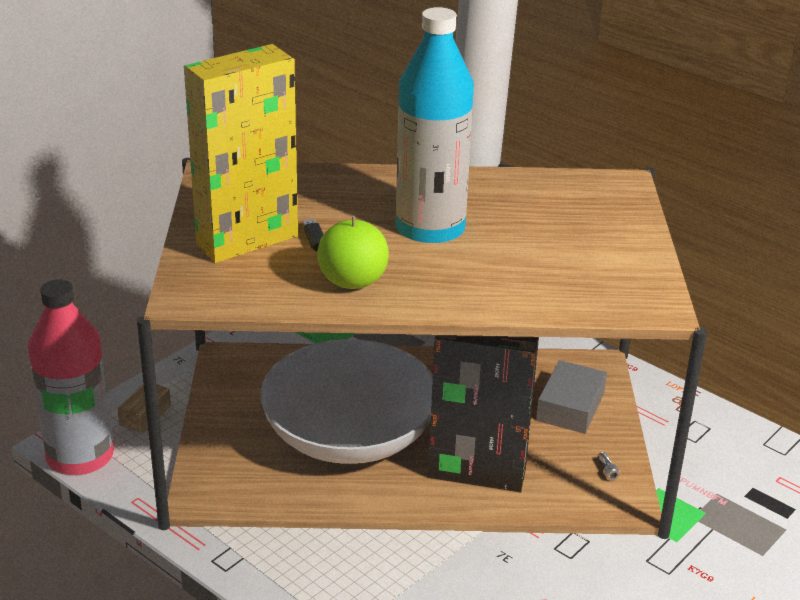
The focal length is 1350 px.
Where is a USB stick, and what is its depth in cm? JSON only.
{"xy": [313, 233], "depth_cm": 128.5}
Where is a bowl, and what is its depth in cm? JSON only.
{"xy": [348, 400], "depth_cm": 146.2}
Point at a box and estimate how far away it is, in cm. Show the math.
Position in the image: (242, 150)
Endpoints: (237, 52), (252, 250)
Size in pixels = sqrt((252 - 237)^2 + (250 - 52)^2) = 199 px
Actual size: about 18.8 cm
Depth = focal length * actual size / size in pixels = 1350 * 18.8 / 199 = 127.5 cm
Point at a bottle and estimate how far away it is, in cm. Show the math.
Position in the image: (434, 135)
Endpoints: (429, 242), (439, 8)
Size in pixels = sqrt((439 - 429)^2 + (242 - 8)^2) = 234 px
Actual size: about 22.3 cm
Depth = focal length * actual size / size in pixels = 1350 * 22.3 / 234 = 128.7 cm
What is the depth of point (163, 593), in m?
2.264
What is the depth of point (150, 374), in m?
1.206
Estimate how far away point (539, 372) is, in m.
1.520
